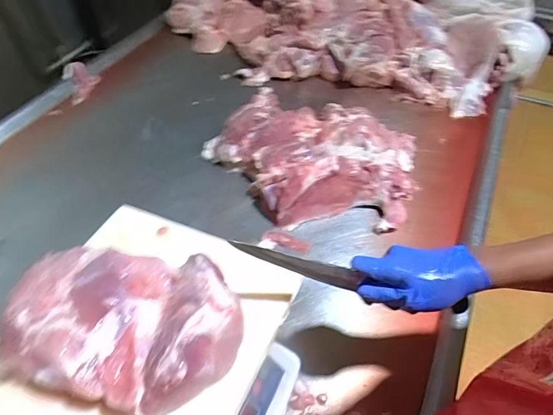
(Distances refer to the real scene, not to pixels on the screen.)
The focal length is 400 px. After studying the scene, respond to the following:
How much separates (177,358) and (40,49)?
80.24 inches

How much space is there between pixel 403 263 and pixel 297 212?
0.39 m

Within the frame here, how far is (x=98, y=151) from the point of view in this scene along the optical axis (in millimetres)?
1036

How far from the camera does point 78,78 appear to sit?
1139 millimetres

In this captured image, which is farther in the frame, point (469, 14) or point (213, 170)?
point (469, 14)

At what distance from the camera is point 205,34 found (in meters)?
1.27

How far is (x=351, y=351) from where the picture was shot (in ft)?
2.15

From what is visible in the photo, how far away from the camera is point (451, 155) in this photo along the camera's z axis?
95.2 centimetres

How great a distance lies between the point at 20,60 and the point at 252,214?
1695mm

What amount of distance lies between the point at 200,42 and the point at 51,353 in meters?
1.09

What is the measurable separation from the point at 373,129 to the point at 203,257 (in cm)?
55.8

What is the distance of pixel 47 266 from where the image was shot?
503mm

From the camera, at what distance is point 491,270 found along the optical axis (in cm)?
41.7

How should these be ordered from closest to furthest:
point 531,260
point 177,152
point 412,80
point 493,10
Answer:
point 531,260, point 177,152, point 412,80, point 493,10

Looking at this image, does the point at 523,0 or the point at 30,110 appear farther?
the point at 523,0

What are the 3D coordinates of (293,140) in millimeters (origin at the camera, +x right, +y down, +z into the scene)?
(38, -141, 847)

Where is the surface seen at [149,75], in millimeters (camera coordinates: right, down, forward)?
(-360, -378, 1168)

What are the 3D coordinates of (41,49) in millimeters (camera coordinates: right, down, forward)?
(-1087, -736, 1934)

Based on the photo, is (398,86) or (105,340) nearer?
(105,340)

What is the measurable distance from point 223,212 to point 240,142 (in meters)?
0.17

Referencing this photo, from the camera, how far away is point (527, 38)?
1073mm

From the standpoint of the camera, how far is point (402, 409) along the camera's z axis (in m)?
0.59

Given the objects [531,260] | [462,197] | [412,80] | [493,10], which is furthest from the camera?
[493,10]
